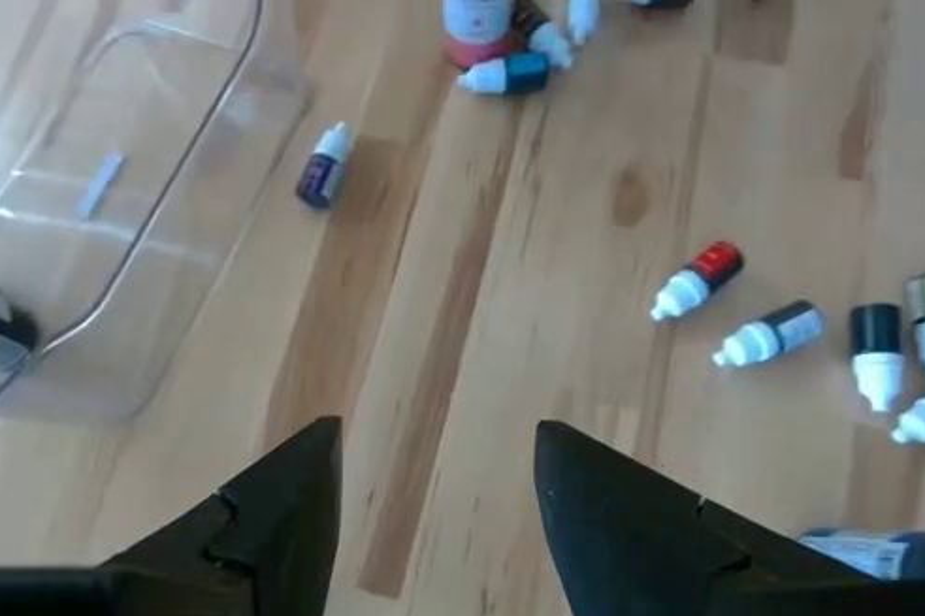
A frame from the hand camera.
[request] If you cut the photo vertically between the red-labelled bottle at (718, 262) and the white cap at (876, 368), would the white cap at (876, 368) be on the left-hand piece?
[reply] No
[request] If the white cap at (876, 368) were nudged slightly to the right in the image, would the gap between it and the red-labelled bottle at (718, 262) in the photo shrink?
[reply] No
